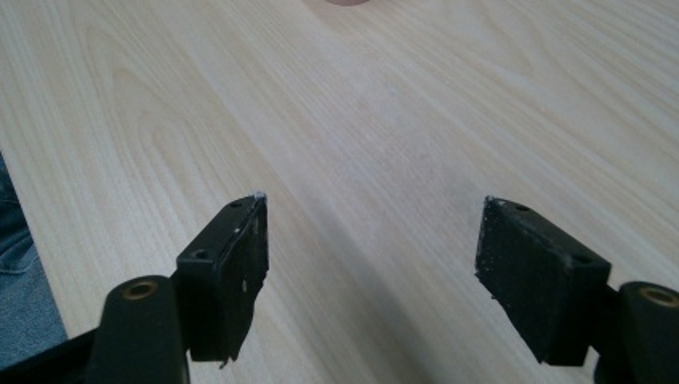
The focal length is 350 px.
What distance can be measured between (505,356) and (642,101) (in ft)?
0.452

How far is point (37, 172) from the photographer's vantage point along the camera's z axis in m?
0.175

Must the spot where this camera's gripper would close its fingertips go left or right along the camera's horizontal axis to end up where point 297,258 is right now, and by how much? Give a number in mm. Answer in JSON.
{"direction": "left", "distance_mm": 27}

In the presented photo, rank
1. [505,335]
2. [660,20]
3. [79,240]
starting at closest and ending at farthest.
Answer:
1. [505,335]
2. [79,240]
3. [660,20]

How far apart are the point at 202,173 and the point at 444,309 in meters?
0.124

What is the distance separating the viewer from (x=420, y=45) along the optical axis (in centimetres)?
18.6

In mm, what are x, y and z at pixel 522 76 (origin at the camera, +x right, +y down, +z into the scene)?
(93, -58, 174)

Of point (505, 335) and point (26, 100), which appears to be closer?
point (505, 335)

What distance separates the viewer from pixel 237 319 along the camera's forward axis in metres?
0.075

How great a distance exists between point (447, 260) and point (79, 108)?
0.206m

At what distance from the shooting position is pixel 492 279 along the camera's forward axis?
0.302ft

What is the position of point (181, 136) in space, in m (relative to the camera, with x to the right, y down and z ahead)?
(-0.080, -0.028, 0.176)

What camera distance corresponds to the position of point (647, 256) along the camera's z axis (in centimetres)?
13.9

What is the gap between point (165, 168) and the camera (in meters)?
0.170

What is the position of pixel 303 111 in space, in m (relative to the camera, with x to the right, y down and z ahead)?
(-0.018, -0.040, 0.175)

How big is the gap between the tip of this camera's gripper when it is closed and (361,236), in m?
0.040

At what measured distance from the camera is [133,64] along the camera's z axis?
197 millimetres

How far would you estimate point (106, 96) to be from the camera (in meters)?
0.190

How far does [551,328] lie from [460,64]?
5.71 inches

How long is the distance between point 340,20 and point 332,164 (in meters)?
0.090

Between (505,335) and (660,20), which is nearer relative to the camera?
(505,335)

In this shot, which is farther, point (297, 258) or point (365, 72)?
point (365, 72)

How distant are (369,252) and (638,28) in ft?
0.604

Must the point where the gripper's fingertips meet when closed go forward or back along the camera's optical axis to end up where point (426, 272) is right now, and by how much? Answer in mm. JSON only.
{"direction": "forward", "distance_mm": 30}

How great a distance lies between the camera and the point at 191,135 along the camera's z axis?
6.92 inches

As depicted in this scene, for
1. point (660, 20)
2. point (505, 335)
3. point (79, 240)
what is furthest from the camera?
point (660, 20)

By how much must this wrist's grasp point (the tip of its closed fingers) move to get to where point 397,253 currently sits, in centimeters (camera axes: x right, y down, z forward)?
(1.6, 1.9, 3.4)
